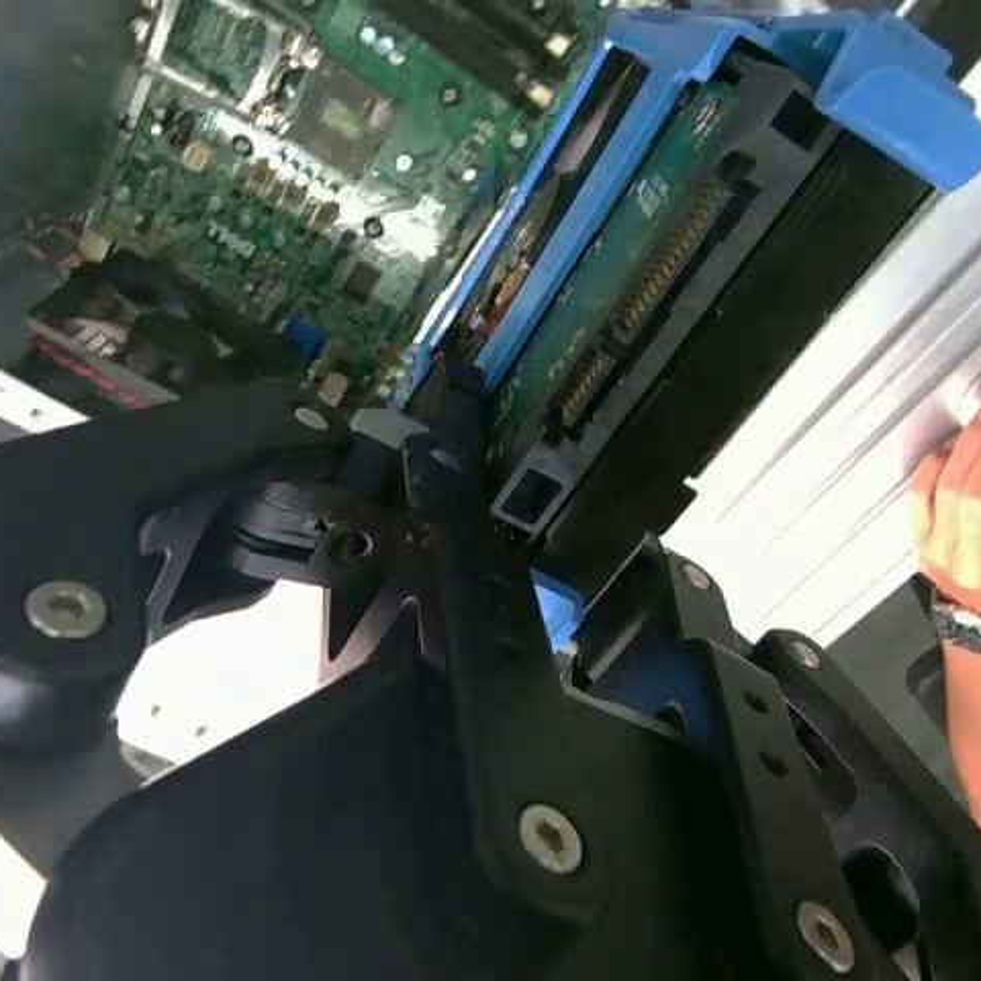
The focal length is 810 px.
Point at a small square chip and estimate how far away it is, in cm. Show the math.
Position in the image: (344, 117)
Edges: (302, 94), (379, 144)
Size in pixels = √((379 − 302)² + (144 − 94)²) = 92 px
Actual size ≈ 4.3 cm
Depth = focal length × actual size / size in pixels = 810 × 4.3 / 92 = 37.9 cm
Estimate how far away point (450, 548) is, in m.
0.09
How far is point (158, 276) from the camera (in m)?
0.38
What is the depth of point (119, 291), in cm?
35.9
